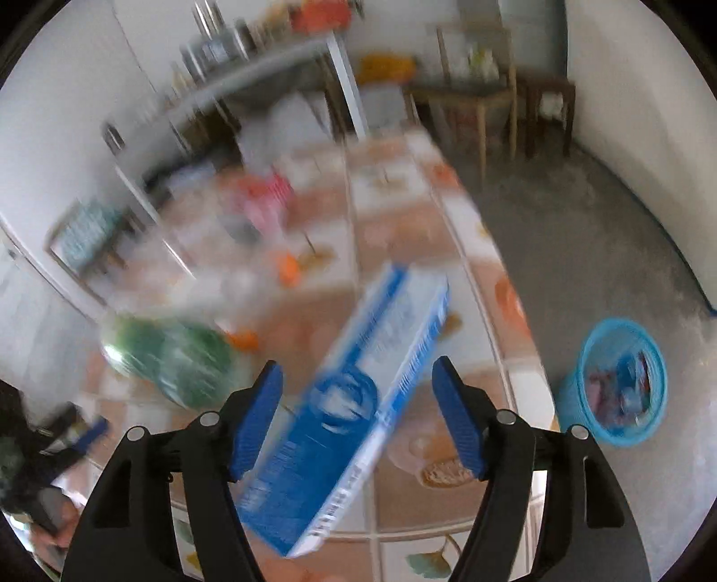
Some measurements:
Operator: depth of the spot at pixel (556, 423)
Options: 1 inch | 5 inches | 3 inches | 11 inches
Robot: 5 inches
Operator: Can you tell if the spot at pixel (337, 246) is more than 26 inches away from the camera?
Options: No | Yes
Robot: No
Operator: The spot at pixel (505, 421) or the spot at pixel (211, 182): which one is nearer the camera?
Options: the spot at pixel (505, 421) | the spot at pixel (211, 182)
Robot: the spot at pixel (505, 421)
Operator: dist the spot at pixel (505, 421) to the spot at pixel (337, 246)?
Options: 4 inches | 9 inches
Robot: 9 inches
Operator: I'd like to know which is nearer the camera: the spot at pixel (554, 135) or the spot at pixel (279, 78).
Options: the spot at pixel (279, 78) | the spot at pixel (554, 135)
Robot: the spot at pixel (554, 135)
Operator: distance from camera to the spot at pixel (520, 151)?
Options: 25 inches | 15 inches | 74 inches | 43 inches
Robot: 43 inches
